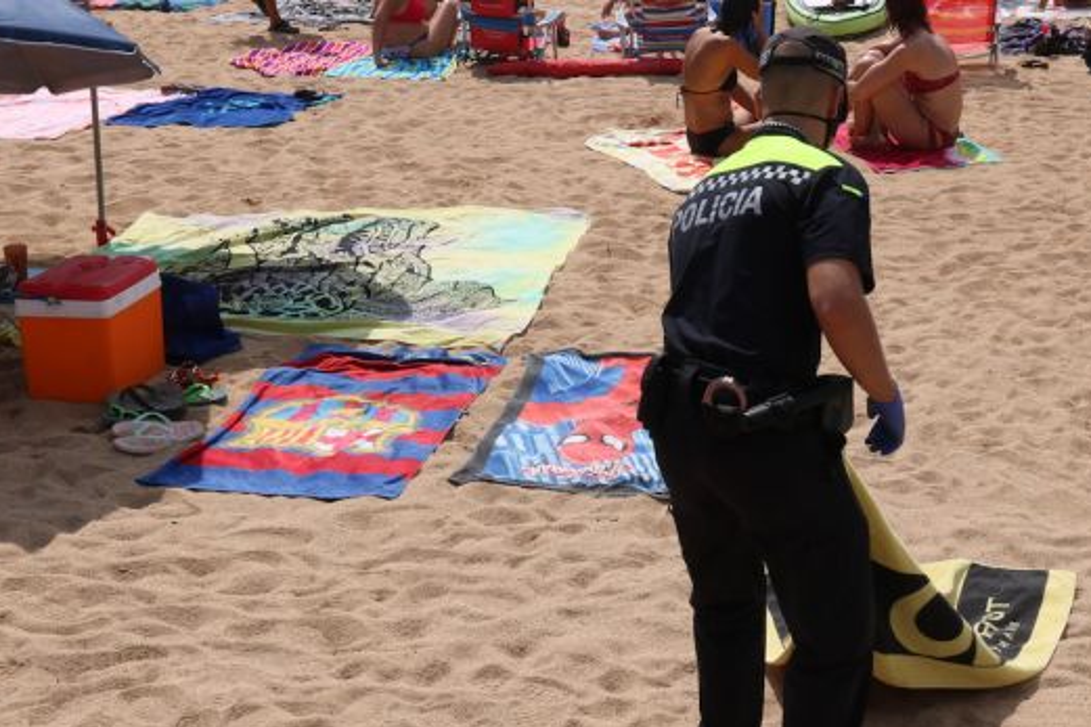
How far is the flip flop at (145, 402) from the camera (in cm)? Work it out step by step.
Edge pixels: (104, 410), (186, 403)
True size ≈ 29.5 cm
Size in the image = √((186 - 104)² + (410 - 403)²) = 82 px
Focal length ≈ 1760 px
Depth = focal length × true size / size in the image = 1760 × 29.5 / 82 = 633.2 cm
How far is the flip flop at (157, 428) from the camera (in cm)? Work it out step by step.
Edge pixels: (110, 427), (204, 427)
True size ≈ 32.9 cm
Size in the image = 204 - 110 = 94 px
Depth = focal length × true size / size in the image = 1760 × 32.9 / 94 = 616.0 cm
